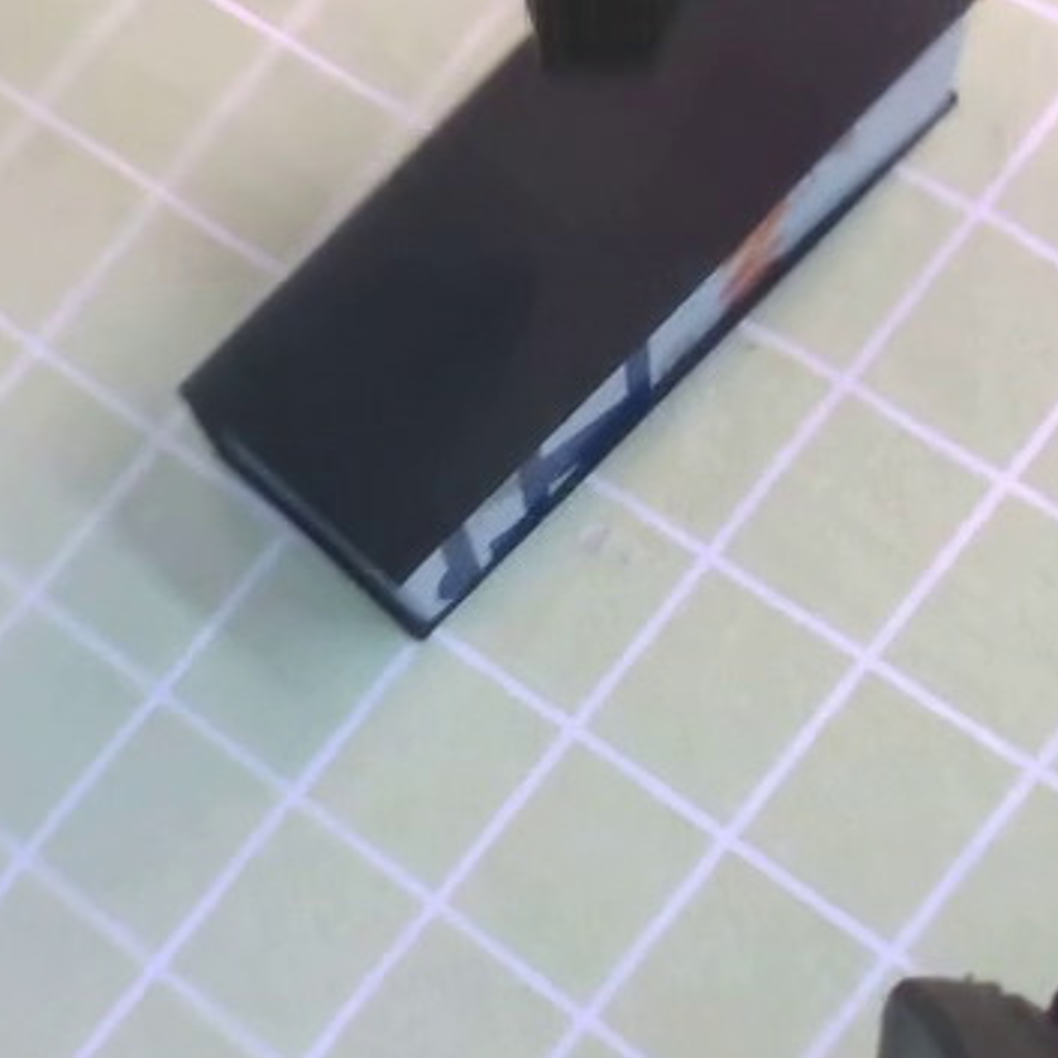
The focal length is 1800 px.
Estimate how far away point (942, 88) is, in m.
0.381
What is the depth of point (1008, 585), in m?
0.366
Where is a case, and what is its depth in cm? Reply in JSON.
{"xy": [576, 265], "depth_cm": 35.8}
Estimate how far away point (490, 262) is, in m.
0.361
